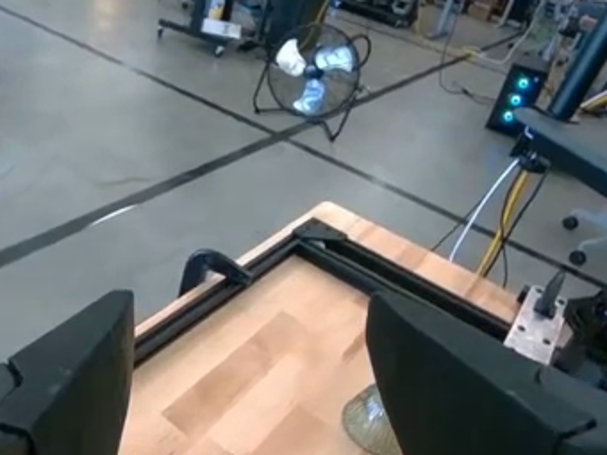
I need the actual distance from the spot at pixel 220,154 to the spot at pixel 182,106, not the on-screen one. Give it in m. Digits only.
0.582
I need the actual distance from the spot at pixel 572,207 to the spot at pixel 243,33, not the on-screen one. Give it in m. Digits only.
2.546
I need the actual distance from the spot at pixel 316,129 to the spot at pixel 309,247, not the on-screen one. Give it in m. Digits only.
2.770
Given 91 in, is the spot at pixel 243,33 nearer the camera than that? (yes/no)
no
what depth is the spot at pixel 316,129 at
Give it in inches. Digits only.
138.6
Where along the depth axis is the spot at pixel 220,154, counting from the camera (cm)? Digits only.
292.9
